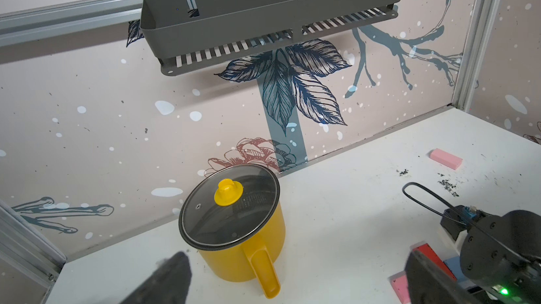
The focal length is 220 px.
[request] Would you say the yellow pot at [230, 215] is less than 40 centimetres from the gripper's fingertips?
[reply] yes
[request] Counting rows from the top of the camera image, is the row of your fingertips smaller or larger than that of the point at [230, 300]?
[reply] smaller
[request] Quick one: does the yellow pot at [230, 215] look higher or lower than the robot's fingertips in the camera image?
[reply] higher
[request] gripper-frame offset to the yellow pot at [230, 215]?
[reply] 10.3 centimetres left; 17.6 centimetres down; 19.6 centimetres forward
